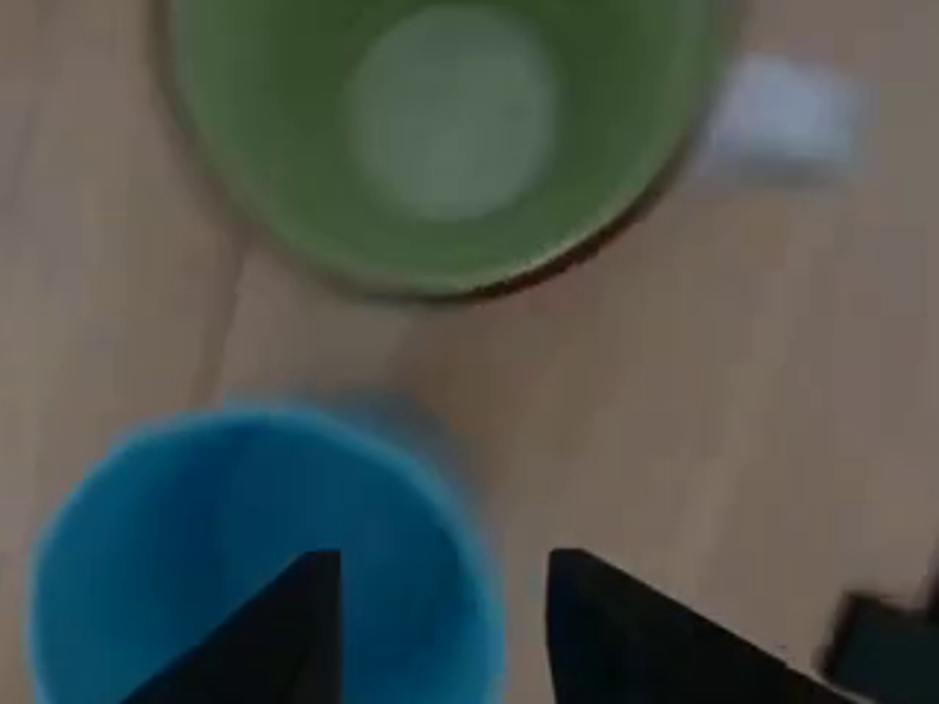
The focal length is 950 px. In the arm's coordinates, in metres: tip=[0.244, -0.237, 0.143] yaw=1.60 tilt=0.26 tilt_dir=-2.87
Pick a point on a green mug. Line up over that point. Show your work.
Green mug: pixel (453, 74)
Spot straight below the gripper: (445, 443)
Error right in the image ≈ 0.002 m
Error up in the image ≈ 0.098 m
Image right, in the arm's axes = (cos(yaw), sin(yaw)) = (cos(1.60), sin(1.60)) = (-0.029, 1.000)
Image up, in the arm's axes = (-sin(yaw), cos(yaw)) = (-1.000, -0.029)
Move = error right × image right + error up × image up = 0.002 × (-0.029, 1.000) + 0.098 × (-1.000, -0.029) = (-0.098, -0.001) m
Goal = tip + move = (0.244, -0.237) + (-0.098, -0.001) = (0.146, -0.238) m
Length of the move = √((-0.098)² + (-0.001)²) = 0.098 m
Lined up already (within 0.02 m)? 0.098 ≥ 0.02, so no
